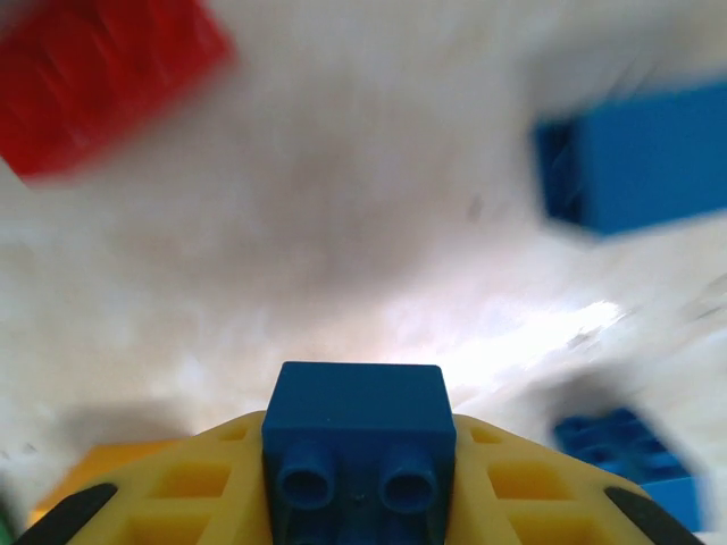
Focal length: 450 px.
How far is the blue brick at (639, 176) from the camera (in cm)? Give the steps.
True size: about 2.9 cm
Opposite edges: (627, 101), (648, 225)
Apparent size = sqrt((648 - 627)^2 + (225 - 101)^2) = 126 px
Distance = focal length * true size / apparent size = 450 * 2.9 / 126 = 10.4 cm
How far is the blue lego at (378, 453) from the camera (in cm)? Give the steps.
True size: about 3.1 cm
Opposite edges: (264, 453), (454, 453)
Apparent size = 454 - 264 = 190 px
Distance = focal length * true size / apparent size = 450 * 3.1 / 190 = 7.3 cm
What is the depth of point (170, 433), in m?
0.156
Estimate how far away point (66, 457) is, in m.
0.160
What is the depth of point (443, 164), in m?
0.132
